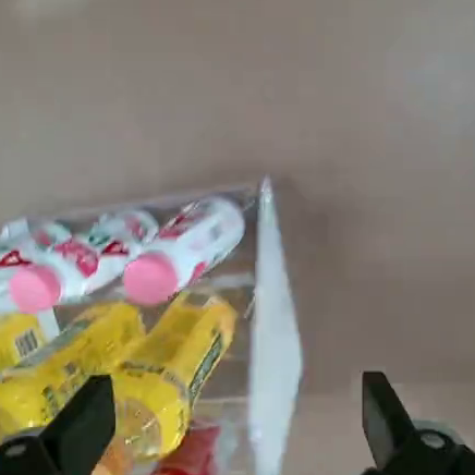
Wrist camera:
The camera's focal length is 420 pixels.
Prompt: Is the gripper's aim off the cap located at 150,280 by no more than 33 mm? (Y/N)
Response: N

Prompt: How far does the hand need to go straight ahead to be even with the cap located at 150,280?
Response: 170 mm

